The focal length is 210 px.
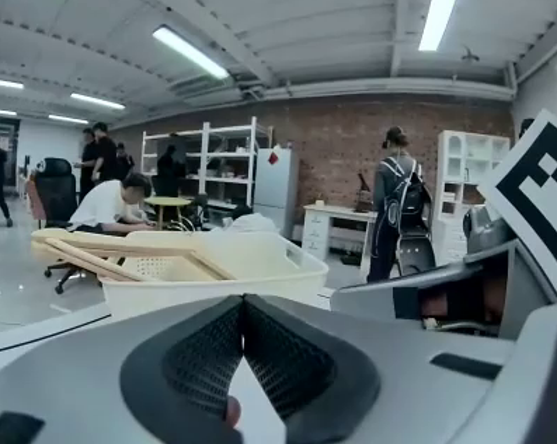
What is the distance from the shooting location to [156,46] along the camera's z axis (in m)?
2.179

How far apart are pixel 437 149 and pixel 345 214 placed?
5.845ft

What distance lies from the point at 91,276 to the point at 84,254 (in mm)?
2172

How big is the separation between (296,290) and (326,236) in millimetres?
2816

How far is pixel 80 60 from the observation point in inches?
78.29

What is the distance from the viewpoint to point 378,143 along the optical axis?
10.303 feet

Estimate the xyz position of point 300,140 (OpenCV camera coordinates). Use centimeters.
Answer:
(41.6, -139.8, 354.6)

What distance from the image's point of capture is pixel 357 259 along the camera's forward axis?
3.165 meters

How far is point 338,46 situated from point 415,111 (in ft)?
5.108

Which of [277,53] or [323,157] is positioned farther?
[323,157]

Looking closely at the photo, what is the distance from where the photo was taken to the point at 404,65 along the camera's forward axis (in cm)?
252.2

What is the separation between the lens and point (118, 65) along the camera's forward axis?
7.882 feet

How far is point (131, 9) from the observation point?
131.8 cm

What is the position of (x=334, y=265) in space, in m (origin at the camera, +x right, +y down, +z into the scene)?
(0.804, 0.627, 3.089)

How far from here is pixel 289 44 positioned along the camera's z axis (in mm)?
2328

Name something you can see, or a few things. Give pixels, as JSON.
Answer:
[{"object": "basket", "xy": [257, 273]}]

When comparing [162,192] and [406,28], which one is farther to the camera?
[162,192]

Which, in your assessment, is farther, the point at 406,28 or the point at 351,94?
the point at 351,94
